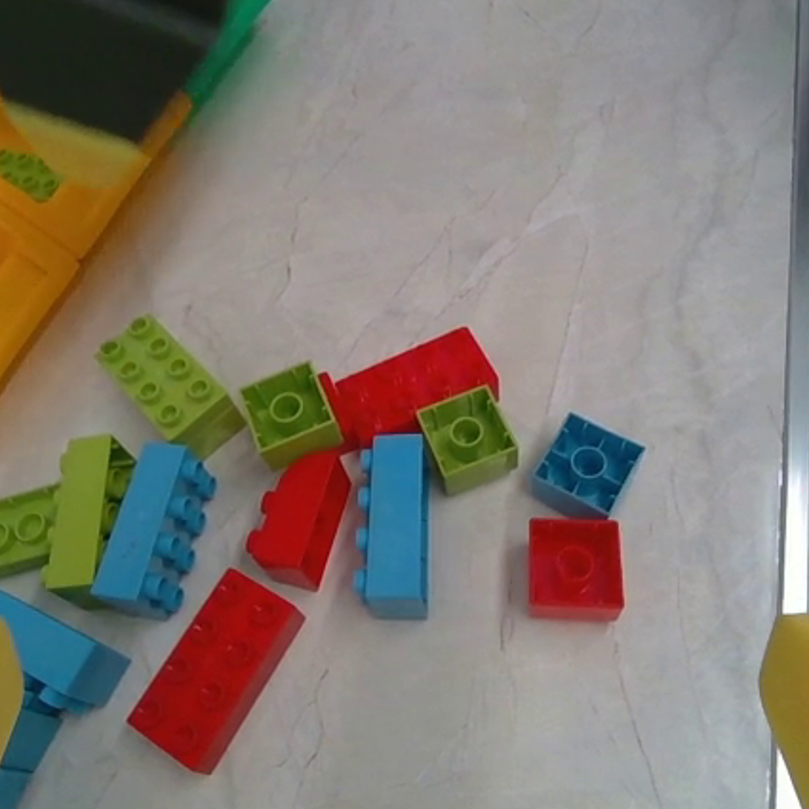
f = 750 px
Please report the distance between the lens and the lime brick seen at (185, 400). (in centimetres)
~31.6 centimetres

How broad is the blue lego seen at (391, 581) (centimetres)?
~2.3 centimetres

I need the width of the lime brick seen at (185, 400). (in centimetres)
~3.1 centimetres

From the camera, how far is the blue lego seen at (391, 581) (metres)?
~0.261 metres

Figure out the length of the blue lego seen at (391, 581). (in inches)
~2.6 inches

